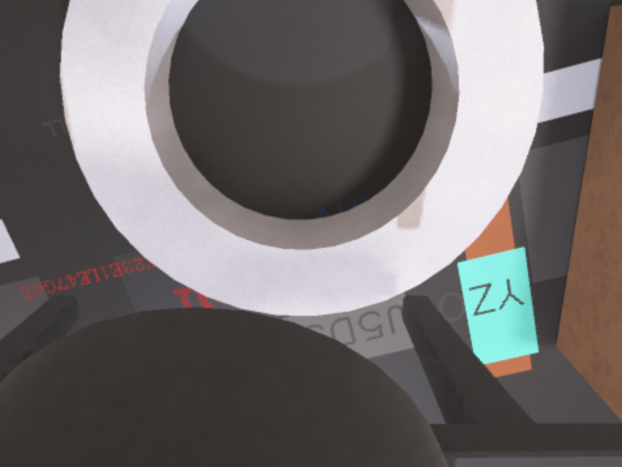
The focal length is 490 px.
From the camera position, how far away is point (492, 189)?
127mm

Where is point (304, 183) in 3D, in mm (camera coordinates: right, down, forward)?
(-2, -15, 149)

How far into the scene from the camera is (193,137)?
0.14 m

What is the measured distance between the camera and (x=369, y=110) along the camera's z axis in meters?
0.14

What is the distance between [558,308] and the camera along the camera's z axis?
6.59 inches

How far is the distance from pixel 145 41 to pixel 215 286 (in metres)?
0.07

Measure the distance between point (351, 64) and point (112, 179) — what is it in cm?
7.2

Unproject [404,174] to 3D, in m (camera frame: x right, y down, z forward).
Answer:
(0.028, -0.018, 0.145)

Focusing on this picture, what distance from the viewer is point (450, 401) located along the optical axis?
9.0cm

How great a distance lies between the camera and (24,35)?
131 millimetres

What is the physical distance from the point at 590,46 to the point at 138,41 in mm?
121

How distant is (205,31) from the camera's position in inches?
5.21

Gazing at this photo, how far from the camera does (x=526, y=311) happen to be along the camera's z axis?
0.549 feet

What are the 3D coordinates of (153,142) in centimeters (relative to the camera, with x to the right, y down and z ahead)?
(-3.9, -2.3, 11.9)

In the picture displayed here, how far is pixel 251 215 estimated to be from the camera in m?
0.15
